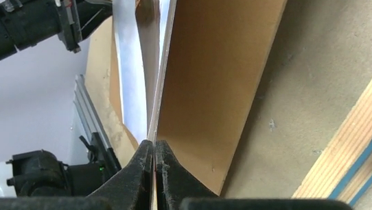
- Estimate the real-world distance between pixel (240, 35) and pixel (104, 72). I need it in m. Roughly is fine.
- That's roughly 0.38 m.
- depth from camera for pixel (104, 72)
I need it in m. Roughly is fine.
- Close to 0.52 m.
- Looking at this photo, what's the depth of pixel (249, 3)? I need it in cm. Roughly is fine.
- Roughly 18 cm.
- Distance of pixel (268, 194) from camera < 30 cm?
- yes
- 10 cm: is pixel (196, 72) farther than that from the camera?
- yes
